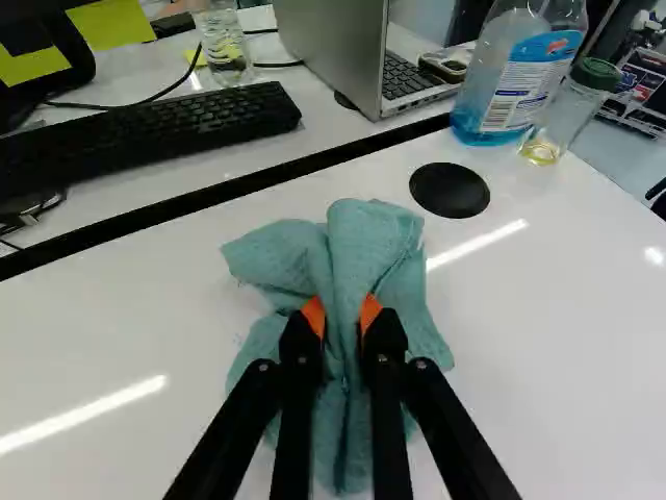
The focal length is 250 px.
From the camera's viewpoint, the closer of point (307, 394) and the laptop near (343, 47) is point (307, 394).
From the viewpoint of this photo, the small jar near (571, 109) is 25.7 cm away.
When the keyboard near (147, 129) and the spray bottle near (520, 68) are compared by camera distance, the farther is the keyboard.
